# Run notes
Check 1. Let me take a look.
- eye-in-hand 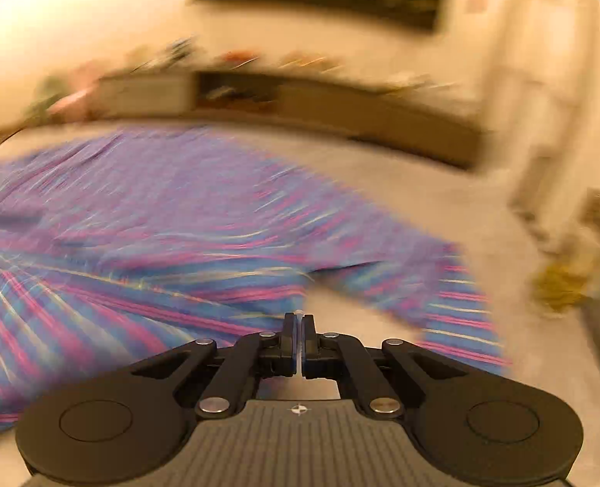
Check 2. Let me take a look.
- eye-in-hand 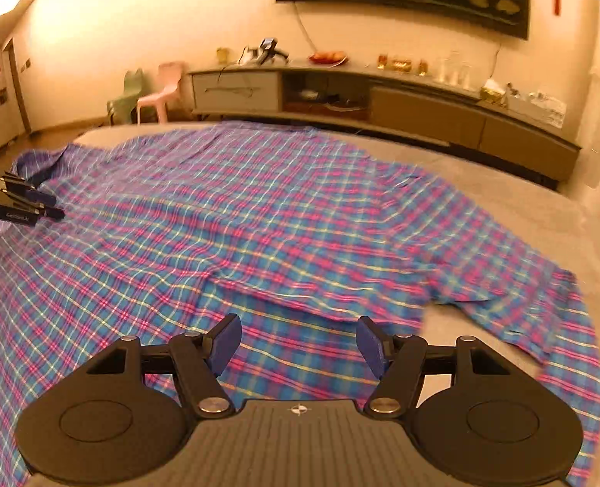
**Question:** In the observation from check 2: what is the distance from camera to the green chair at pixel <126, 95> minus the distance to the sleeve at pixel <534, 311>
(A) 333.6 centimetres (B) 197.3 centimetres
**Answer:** (B) 197.3 centimetres

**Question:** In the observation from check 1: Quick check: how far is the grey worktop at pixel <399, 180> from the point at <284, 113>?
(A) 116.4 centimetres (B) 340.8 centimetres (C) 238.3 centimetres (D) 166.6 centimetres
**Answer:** (A) 116.4 centimetres

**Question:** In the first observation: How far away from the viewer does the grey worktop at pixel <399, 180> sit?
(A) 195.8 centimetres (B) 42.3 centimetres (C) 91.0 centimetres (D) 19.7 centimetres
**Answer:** (B) 42.3 centimetres

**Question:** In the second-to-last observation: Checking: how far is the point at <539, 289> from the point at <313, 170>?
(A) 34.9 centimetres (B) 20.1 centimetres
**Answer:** (A) 34.9 centimetres

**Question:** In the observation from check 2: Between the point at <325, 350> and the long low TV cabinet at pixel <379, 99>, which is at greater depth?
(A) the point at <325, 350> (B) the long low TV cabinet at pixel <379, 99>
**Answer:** (B) the long low TV cabinet at pixel <379, 99>

